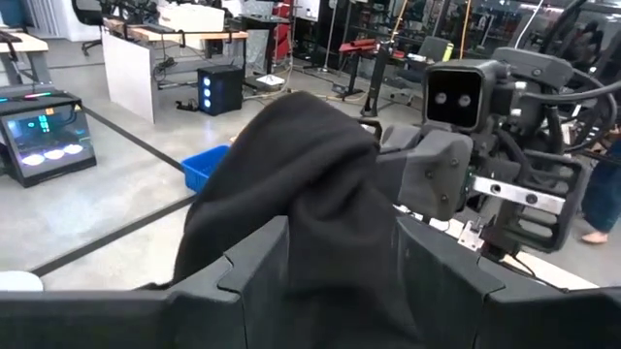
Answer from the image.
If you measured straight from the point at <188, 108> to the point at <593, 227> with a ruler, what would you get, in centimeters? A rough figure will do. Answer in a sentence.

Between the point at <188, 108> and the point at <593, 227>, the distance is 395 centimeters.

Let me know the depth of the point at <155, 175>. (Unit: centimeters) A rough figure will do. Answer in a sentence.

The z-distance from the camera to the point at <155, 175> is 243 centimeters.

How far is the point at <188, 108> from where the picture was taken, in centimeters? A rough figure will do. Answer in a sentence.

The point at <188, 108> lies at roughly 351 centimeters from the camera.

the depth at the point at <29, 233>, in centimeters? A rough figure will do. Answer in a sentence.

Looking through the camera, the point at <29, 233> is about 179 centimeters away.

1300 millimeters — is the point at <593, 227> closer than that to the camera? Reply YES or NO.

NO

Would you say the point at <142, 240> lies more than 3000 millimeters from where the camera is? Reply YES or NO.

NO

